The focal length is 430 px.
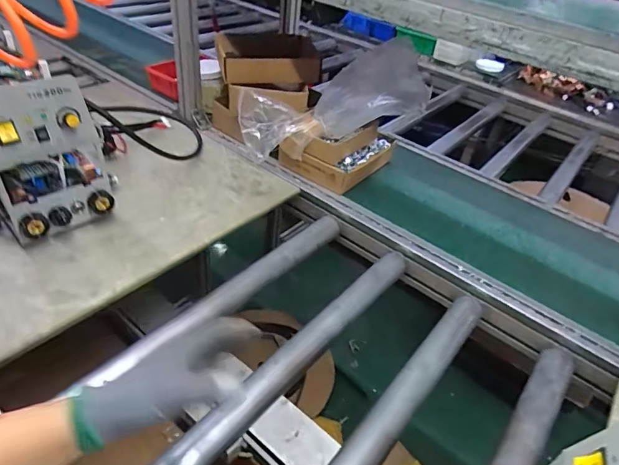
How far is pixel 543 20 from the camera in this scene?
0.55m

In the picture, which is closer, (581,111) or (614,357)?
(614,357)

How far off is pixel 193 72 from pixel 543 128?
3.556ft

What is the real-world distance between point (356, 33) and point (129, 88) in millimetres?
1041

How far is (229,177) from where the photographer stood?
0.88m

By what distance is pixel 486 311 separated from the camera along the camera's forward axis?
740mm

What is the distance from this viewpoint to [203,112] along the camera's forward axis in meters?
1.07

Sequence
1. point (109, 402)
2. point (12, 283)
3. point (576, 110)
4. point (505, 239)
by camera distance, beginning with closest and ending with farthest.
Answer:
point (109, 402), point (12, 283), point (505, 239), point (576, 110)

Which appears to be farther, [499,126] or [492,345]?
[499,126]

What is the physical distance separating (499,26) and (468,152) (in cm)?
118.7

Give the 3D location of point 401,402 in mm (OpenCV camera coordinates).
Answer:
(122, 225, 573)

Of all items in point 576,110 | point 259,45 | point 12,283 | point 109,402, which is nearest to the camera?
point 109,402

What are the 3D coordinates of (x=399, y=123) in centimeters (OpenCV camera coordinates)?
(27.1, -32.9, 130.1)

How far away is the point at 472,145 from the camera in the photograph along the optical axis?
1.69m

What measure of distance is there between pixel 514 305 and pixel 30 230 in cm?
77.8

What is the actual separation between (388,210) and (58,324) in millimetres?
654

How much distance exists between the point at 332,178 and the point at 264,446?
1.685 feet

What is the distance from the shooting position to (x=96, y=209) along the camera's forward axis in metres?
0.71

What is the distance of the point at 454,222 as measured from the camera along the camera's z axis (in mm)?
857

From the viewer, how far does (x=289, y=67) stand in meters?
0.95

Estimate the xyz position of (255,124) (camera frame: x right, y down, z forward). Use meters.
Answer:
(-0.113, -0.227, 0.910)

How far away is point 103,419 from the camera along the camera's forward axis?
37.0cm
